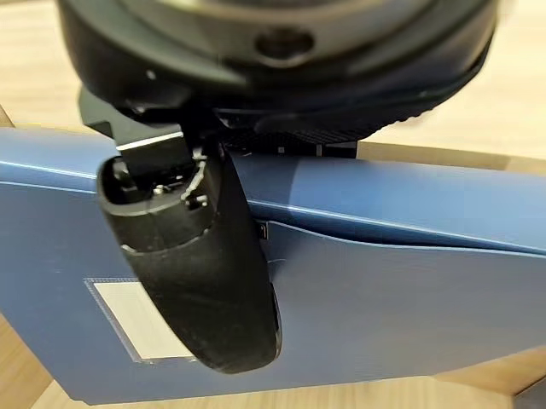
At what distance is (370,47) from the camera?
0.045 meters

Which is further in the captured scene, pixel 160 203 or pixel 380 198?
pixel 380 198

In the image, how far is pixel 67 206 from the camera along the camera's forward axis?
0.319ft

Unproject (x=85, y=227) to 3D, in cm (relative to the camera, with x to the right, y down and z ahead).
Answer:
(-7.4, 0.6, 10.2)

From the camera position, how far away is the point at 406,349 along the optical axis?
0.146m

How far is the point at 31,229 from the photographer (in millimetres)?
106

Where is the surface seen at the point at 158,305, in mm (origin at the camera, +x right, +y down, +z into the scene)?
(-28, 23, 64)

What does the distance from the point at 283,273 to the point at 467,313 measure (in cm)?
9.0

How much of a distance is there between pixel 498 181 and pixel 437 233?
0.044m

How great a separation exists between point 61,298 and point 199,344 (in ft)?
0.339

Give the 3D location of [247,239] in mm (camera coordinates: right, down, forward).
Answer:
(-7, 7, 70)

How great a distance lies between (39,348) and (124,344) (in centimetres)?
6.0

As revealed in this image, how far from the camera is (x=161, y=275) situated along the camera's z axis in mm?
59

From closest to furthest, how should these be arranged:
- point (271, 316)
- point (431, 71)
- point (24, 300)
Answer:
point (431, 71), point (271, 316), point (24, 300)

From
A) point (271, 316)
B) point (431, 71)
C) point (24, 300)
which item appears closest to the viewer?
point (431, 71)

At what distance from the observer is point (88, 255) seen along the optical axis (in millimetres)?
112

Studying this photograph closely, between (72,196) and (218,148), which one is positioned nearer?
(218,148)

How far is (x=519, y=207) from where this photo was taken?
0.100m

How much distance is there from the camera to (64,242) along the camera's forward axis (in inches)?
4.26

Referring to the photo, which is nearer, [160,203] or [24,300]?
[160,203]

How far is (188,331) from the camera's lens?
2.78 inches

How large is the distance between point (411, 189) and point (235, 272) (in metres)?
0.078

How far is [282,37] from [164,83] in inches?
0.92
